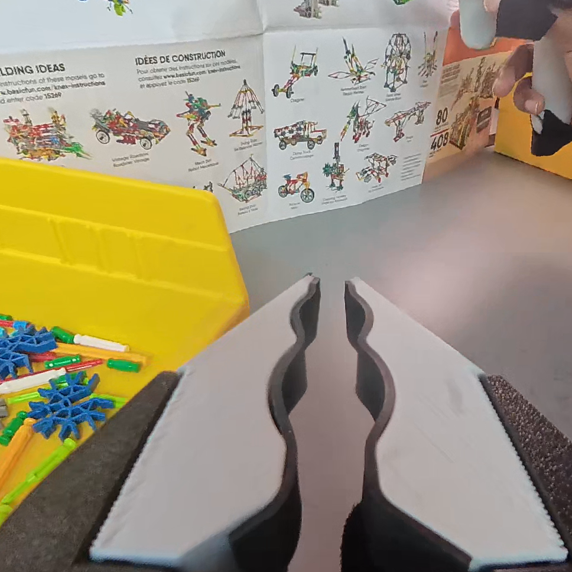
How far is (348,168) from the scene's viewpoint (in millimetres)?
449

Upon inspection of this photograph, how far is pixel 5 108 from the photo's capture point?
285mm

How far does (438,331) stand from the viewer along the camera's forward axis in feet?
0.99

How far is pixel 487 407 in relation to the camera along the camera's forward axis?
83mm

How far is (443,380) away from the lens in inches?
3.58

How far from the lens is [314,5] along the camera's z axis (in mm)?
367

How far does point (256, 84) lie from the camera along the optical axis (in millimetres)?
370

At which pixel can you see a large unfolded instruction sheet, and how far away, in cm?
(152, 12), 31.6 cm

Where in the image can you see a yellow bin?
(31, 221)
